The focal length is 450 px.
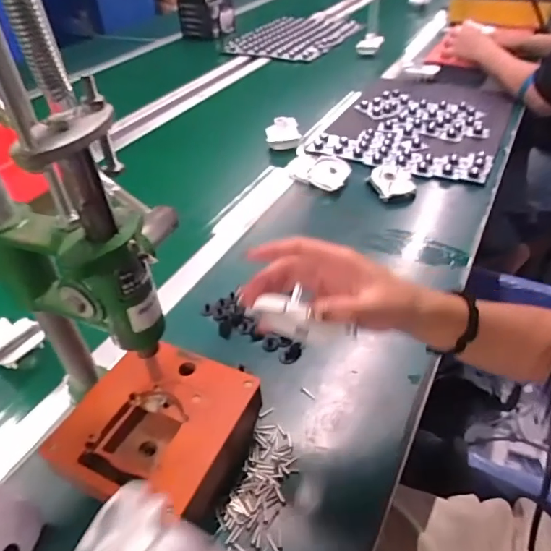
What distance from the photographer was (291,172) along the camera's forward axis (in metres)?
0.872

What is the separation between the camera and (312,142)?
92.4cm

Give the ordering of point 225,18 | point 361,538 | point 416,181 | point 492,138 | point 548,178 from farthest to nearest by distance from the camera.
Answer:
point 225,18, point 548,178, point 492,138, point 416,181, point 361,538

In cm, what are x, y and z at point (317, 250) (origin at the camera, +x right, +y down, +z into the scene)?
(3.4, -2.0, 36.3)

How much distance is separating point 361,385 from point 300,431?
87 mm

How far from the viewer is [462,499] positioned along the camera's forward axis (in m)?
0.561

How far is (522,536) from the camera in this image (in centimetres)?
50.7

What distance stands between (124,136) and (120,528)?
972 millimetres

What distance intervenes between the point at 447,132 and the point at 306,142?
295 millimetres

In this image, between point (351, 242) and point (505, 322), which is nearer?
point (505, 322)

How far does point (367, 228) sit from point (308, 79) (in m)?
0.885

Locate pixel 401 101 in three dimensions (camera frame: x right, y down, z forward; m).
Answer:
(0.298, -0.411, 1.062)

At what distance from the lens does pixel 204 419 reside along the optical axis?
16.34 inches

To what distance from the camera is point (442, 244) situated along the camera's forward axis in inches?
26.88

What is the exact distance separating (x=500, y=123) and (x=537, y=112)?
12.9 cm

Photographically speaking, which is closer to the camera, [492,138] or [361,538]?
[361,538]

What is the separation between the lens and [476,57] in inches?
44.77

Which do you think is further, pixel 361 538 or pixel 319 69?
pixel 319 69

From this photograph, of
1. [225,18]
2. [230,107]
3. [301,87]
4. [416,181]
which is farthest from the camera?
[225,18]

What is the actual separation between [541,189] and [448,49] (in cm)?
43.1

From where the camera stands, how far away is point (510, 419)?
0.877 metres

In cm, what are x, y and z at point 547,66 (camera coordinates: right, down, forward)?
(57.7, -44.3, 95.4)

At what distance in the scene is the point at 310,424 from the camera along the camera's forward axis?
48.0cm
